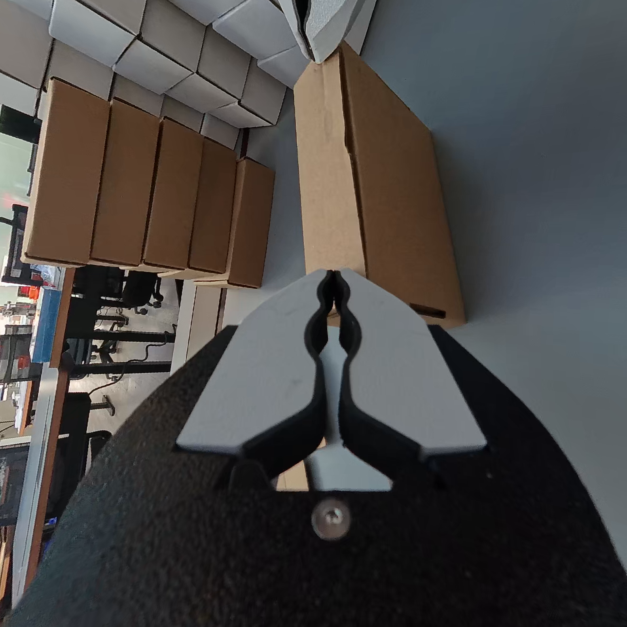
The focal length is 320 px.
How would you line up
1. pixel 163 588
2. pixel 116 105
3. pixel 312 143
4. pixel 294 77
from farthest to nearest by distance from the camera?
1. pixel 294 77
2. pixel 116 105
3. pixel 312 143
4. pixel 163 588

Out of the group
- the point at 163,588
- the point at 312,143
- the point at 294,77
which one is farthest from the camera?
the point at 294,77

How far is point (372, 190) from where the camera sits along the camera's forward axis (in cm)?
15.6

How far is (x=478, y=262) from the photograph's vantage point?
0.199 meters

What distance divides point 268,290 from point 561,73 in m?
0.311

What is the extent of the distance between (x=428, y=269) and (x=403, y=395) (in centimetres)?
12.6

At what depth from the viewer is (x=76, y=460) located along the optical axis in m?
1.588

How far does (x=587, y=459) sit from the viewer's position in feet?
0.500

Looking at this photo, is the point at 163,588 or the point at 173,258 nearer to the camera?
the point at 163,588

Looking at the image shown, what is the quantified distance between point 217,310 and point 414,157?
0.362 m

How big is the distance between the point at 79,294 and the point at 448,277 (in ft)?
5.801

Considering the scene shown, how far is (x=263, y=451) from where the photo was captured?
67 millimetres

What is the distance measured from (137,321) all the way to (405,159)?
380.1cm

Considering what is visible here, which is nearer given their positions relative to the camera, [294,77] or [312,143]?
[312,143]

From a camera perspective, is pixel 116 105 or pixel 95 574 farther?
pixel 116 105

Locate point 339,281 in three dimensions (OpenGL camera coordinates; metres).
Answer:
(0.010, 0.012, -0.117)

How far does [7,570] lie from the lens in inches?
126.81

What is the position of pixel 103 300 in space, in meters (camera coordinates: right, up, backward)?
(-1.232, 0.088, -1.973)

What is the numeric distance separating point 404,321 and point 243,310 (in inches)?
13.77

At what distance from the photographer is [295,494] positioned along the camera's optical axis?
0.176ft

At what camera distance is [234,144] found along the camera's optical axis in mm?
491

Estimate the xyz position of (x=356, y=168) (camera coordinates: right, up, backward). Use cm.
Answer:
(2.2, 7.1, -15.1)

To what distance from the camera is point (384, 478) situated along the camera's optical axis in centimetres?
24.1
